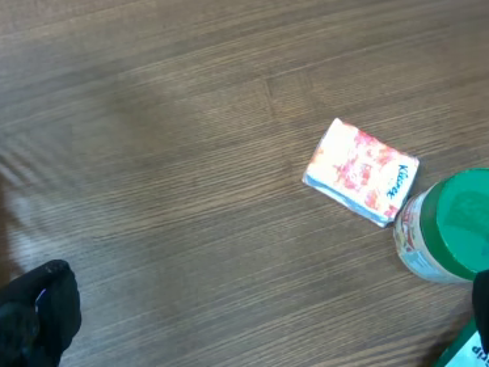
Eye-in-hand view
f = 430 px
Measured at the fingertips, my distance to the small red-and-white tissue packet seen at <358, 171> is 9.0 inches.
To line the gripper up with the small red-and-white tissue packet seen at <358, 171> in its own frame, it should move 2.2 inches to the right and 3.6 inches down.
